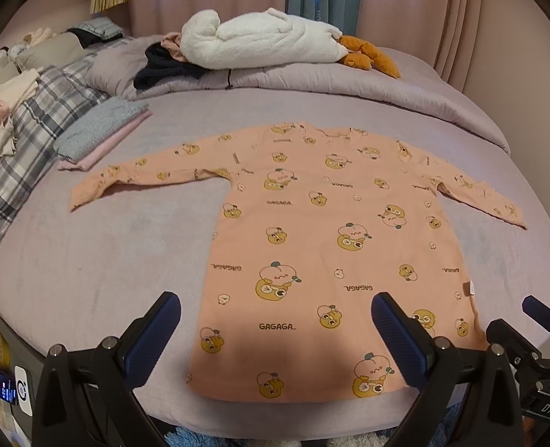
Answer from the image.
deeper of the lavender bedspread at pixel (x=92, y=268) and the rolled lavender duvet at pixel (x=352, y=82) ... the rolled lavender duvet
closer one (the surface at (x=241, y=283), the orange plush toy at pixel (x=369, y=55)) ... the surface at (x=241, y=283)
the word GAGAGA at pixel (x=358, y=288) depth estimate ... 0.257 meters
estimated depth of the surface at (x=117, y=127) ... 0.449 meters
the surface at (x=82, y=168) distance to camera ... 0.401 meters
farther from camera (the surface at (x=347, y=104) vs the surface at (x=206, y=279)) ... the surface at (x=347, y=104)
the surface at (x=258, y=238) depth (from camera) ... 0.299 meters
